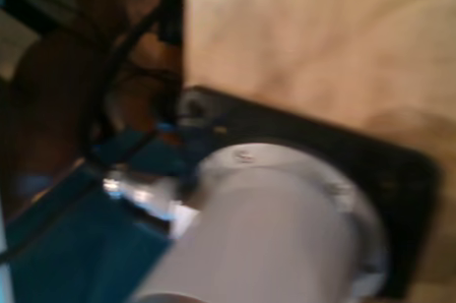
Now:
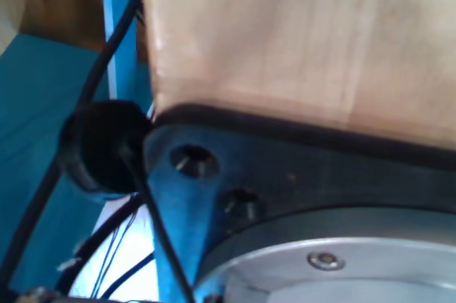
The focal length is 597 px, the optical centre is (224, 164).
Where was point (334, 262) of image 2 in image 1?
[249, 157]
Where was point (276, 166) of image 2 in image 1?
[227, 113]
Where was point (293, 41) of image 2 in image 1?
[235, 59]
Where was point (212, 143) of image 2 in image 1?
[204, 100]
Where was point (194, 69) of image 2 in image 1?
[201, 68]
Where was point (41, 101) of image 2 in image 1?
hidden
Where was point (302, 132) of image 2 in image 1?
[238, 99]
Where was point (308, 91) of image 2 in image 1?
[241, 81]
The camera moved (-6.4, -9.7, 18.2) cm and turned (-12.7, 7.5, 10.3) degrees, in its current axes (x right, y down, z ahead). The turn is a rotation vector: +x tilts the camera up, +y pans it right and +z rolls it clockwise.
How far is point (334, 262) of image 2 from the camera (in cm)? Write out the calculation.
In image 1: (249, 157)
Lens distortion: small
With the camera's turn undone = (249, 157) rotated by (12.7, -7.5, -10.3) degrees = (156, 25)
Parallax in y = 25 - 262 = -237 px
Pixels from centre = 25 - 164 = -139 px
Depth = (focal length * move down - pixels from centre * move ahead) / parallax = (597 * (-9.7) - (-139) * 18.2) / (-237) = (-5790.9 - (-2529.8)) / (-237) = -3261.1 / (-237) = 13.8 cm
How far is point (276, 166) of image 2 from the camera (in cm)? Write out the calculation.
In image 1: (227, 113)
Lens distortion: small
With the camera's turn undone = (227, 113) rotated by (12.7, -7.5, -10.3) degrees = (125, -18)
Parallax in y = -18 - 166 = -184 px
Pixels from centre = -18 - 164 = -182 px
Depth = (focal length * move down - pixels from centre * move ahead) / parallax = (597 * (-9.7) - (-182) * 18.2) / (-184) = (-5790.9 - (-3312.4)) / (-184) = -2478.5 / (-184) = 13.5 cm
